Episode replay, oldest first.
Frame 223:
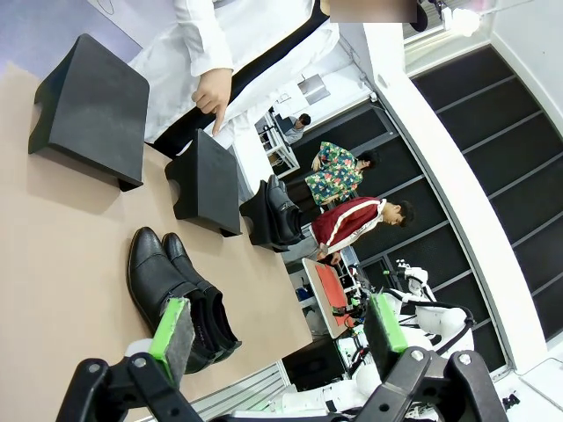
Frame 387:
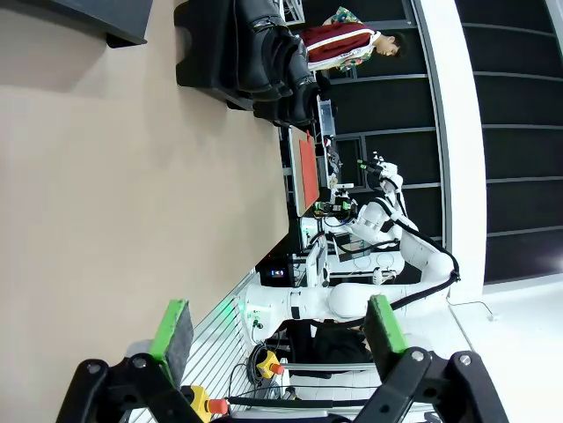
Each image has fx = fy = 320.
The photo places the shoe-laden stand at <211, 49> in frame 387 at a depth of 46.1 centimetres.
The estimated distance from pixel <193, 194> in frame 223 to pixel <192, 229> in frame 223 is 10.0 centimetres.
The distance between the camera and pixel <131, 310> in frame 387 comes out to 34.8 centimetres.
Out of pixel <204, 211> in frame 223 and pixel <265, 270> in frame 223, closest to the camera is pixel <204, 211> in frame 223.
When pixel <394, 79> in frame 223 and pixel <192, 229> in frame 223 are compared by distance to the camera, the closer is pixel <192, 229> in frame 223.
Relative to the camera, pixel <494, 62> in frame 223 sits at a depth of 416.0 centimetres.
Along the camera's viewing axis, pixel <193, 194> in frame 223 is 72.7 centimetres out.
